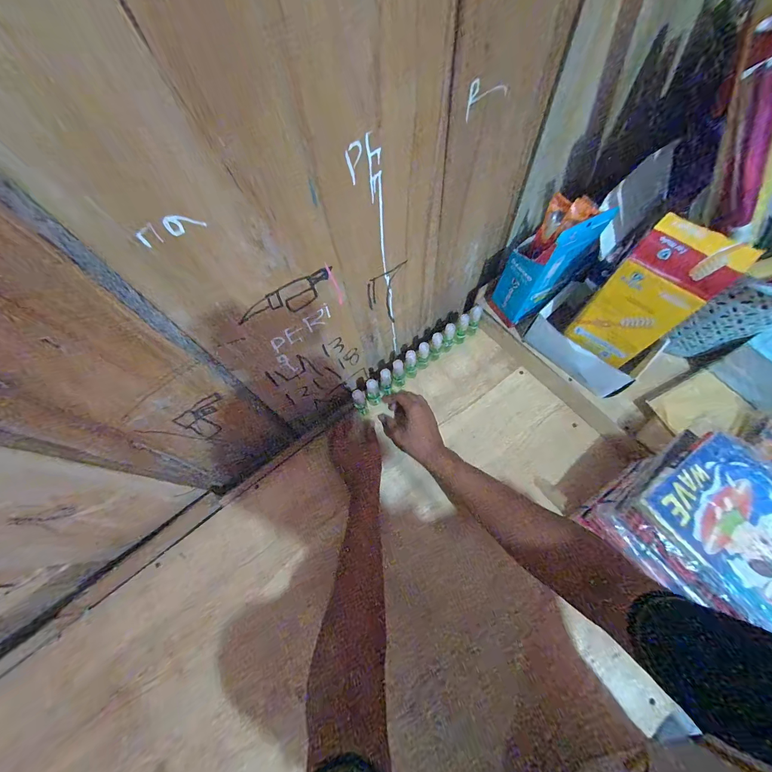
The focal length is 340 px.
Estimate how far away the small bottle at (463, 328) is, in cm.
64.5
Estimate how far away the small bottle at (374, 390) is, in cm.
60.4
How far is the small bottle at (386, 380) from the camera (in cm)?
60.7
